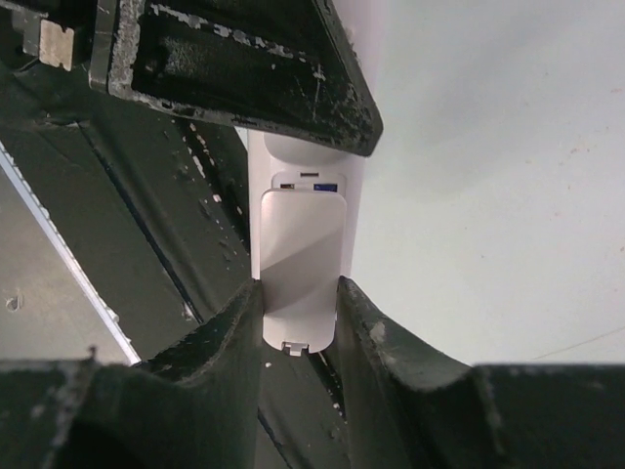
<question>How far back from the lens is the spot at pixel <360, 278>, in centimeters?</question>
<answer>29.6 centimeters, roughly.</answer>
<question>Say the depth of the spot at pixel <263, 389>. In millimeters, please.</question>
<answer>Estimated at 321 millimeters.</answer>
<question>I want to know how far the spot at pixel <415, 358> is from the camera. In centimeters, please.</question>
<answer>Estimated at 7.7 centimeters.</answer>
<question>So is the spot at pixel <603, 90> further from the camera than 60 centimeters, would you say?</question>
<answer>No</answer>
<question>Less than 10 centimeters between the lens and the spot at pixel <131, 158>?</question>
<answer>No</answer>
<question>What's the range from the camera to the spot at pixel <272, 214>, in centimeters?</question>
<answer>Depth: 13.6 centimeters.</answer>
